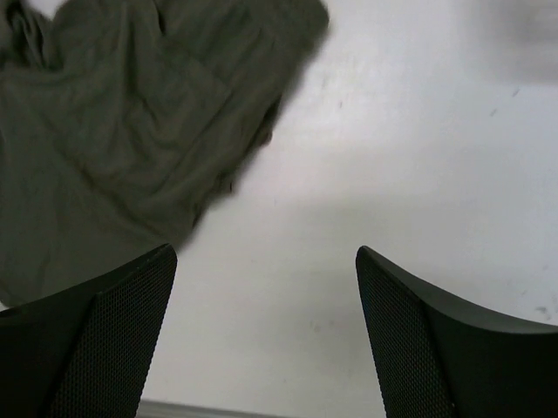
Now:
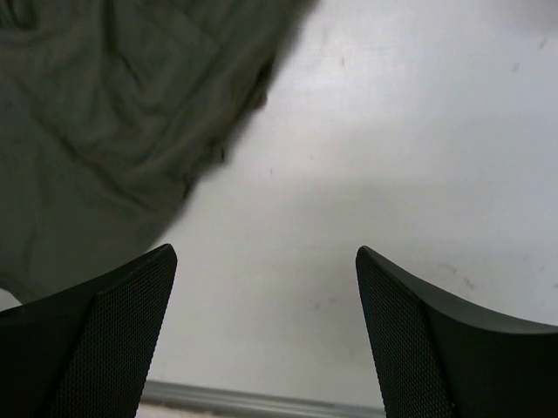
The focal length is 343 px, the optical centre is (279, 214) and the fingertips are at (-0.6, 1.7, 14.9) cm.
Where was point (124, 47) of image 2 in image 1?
[143, 89]
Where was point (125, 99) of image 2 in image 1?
[143, 135]
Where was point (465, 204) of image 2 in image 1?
[452, 229]
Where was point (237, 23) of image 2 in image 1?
[247, 69]
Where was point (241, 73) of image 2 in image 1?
[251, 112]
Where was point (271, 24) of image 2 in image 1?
[278, 71]
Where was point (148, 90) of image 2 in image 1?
[164, 127]
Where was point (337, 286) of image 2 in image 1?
[337, 308]
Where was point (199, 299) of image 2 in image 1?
[204, 320]
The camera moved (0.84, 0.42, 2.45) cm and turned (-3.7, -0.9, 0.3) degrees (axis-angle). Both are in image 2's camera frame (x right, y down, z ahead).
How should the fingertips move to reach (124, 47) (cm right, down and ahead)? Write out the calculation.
Same point in image 1: (143, 89)
Lens distortion: small
Corrected for the turn = (143, 89) rotated by (3.7, 0.9, -0.3) degrees = (145, 65)
Disparity in x = 145 - 124 = 21 px
Pixels from centre = 145 - 279 = -134 px
Depth = (focal length * move right - pixels from centre * move ahead) / disparity = (343 * 0.84 - (-134) * 2.45) / 21 = (288.12 - (-328.3)) / 21 = 616.42 / 21 = 29.4 cm
Right of the camera ~ -13.4 cm
Down from the camera ~ -14.5 cm
Offset = (right, down, depth) - fingertips = (-13.4, -14.5, 29.4) - (-0.6, 1.7, 14.9) = (-12.8, -16.2, 14.5) cm
Between the fingers? no
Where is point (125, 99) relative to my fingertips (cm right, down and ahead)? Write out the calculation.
Same point in image 1: (143, 135)
Lens distortion: small
Corrected for the turn = (143, 135) rotated by (3.7, 0.9, -0.3) degrees = (146, 113)
Disparity in x = 146 - 125 = 21 px
Pixels from centre = 146 - 279 = -133 px
Depth = (focal length * move right - pixels from centre * move ahead) / disparity = (343 * 0.84 - (-133) * 2.45) / 21 = (288.12 - (-325.85)) / 21 = 613.97 / 21 = 29.2 cm
Right of the camera = (x - centre x) * depth / focal length = (125 - 279) * 29.2 / 343 = -13.1 cm
Down from the camera = (y - centre y) * depth / focal length = (99 - 214) * 29.2 / 343 = -9.8 cm
Offset = (right, down, depth) - fingertips = (-13.1, -9.8, 29.2) - (-0.6, 1.7, 14.9) = (-12.5, -11.5, 14.3) cm
Between the fingers? no
